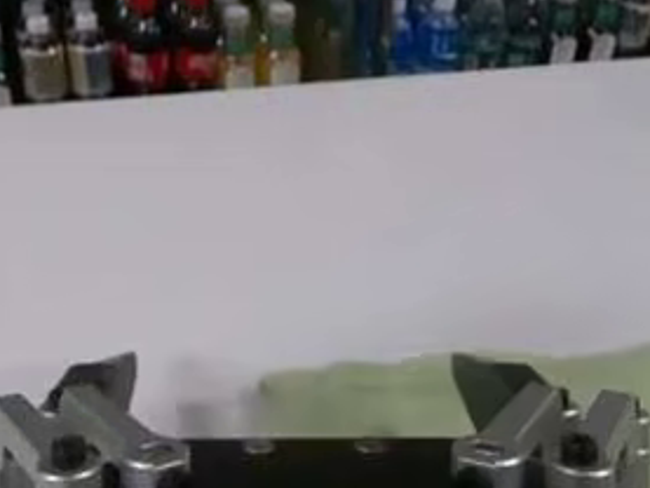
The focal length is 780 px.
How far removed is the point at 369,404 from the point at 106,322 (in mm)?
95

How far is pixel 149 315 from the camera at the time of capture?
27.4 centimetres

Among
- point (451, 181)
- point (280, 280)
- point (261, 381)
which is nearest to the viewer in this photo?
point (261, 381)

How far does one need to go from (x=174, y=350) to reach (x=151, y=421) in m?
0.030

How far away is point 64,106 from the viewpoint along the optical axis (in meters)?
0.387

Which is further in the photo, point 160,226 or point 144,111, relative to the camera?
point 144,111

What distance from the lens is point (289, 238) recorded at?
31.8cm

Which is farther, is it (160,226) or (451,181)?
(451,181)

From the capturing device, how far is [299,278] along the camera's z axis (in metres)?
0.298

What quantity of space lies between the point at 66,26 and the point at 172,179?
2.801 feet

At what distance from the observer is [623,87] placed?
45.3 centimetres

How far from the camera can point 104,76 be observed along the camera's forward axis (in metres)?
1.114

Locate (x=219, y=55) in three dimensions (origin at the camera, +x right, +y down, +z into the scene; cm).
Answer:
(-16.5, -29.1, 116.6)

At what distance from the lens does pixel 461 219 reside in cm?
33.7

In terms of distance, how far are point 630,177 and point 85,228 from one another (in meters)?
0.251

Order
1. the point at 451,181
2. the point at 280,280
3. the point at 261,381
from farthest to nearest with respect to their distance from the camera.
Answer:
the point at 451,181 → the point at 280,280 → the point at 261,381

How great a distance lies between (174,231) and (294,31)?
99.6 centimetres

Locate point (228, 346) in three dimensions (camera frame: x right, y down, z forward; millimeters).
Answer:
(-34, 34, 267)

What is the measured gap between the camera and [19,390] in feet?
0.793

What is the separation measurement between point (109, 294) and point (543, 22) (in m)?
1.168

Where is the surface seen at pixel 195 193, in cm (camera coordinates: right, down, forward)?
(-5.7, -2.2, 33.6)

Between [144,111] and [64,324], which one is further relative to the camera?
[144,111]

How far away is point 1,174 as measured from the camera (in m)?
0.335
